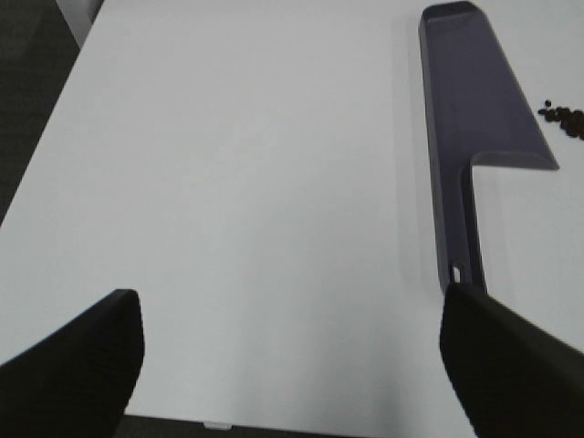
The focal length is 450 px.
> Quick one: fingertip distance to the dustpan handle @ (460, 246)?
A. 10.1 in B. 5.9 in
A
